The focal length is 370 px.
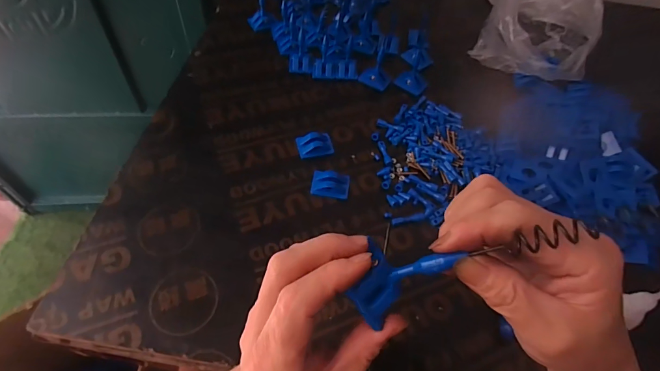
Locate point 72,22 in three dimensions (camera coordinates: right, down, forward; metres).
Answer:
(-0.527, -0.334, 0.759)

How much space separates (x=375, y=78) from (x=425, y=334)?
358mm

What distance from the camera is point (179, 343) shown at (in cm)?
34.2

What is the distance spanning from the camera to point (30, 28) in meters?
0.770

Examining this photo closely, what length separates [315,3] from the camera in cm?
66.9

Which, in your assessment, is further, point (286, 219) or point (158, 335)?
point (286, 219)

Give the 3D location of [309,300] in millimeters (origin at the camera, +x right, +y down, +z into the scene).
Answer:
(-10, 56, 179)

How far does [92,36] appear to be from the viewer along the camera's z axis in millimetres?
790

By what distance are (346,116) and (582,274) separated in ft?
1.263

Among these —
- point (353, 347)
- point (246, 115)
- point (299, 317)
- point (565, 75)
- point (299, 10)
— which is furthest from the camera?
point (299, 10)

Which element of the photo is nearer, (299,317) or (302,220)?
(299,317)

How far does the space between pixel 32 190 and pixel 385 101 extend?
1.254 metres

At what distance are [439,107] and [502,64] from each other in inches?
6.29

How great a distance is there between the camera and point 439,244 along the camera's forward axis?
0.187 metres

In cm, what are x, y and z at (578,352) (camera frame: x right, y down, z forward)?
(11.9, 8.0, 17.7)

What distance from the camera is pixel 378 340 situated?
200 millimetres

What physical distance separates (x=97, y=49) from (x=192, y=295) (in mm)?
722

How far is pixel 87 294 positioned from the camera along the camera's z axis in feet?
1.148

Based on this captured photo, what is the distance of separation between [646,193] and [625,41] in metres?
0.565

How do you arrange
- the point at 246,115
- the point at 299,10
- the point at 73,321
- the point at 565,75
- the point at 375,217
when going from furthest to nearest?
the point at 299,10
the point at 565,75
the point at 246,115
the point at 375,217
the point at 73,321

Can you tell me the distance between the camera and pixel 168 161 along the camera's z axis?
17.52 inches

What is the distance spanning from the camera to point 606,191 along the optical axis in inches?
17.88

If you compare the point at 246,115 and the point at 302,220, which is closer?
the point at 302,220
